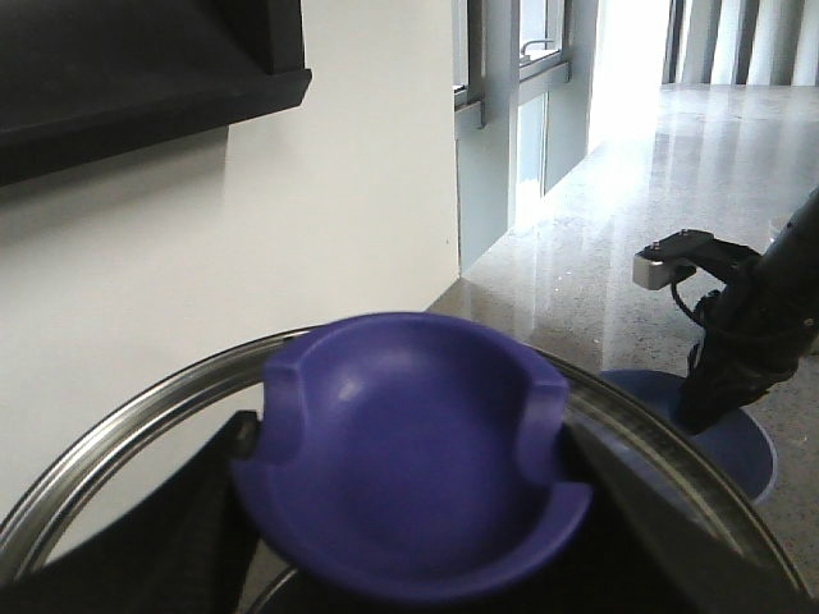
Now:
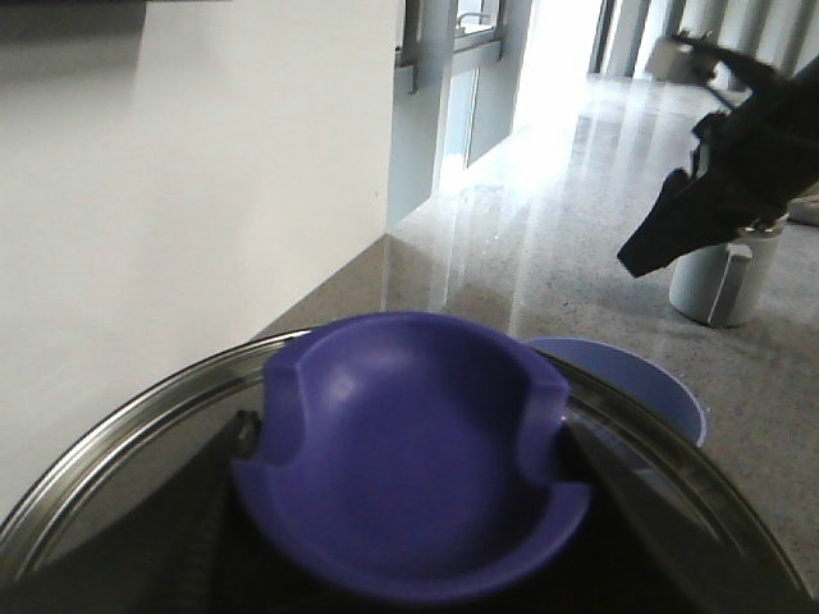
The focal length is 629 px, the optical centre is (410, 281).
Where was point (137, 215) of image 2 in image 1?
[231, 297]
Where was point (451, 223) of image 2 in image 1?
[523, 261]
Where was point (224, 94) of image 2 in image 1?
[299, 179]
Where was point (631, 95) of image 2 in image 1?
[710, 103]
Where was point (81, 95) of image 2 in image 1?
[180, 205]
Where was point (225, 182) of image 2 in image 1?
[305, 255]
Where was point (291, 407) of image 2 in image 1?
moved
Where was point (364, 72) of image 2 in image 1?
[426, 133]
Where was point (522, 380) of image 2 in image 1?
on the gripper
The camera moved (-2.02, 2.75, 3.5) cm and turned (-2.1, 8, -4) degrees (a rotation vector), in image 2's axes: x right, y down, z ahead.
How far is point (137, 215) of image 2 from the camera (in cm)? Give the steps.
In image 1: (231, 297)
Lens distortion: small
With the camera's turn undone = (231, 297) rotated by (2.1, -8, 4) degrees = (132, 258)
Parallax in y = 258 - 215 = 43 px
Pixels from centre = 258 - 281 = -23 px
Depth = (focal length × move down - pixels from centre × move ahead) / parallax = (629 × 2.75 - (-23) × 3.5) / 43 = (1729.75 - (-80.5)) / 43 = 1810.25 / 43 = 42.1 cm
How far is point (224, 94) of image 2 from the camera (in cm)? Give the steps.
In image 1: (299, 179)
Lens distortion: small
With the camera's turn undone = (299, 179) rotated by (2.1, -8, 4) degrees = (213, 140)
Parallax in y = 140 - 94 = 46 px
Pixels from centre = 140 - 281 = -141 px
Depth = (focal length × move down - pixels from centre × move ahead) / parallax = (629 × 2.75 - (-141) × 3.5) / 46 = (1729.75 - (-493.5)) / 46 = 2223.25 / 46 = 48.3 cm
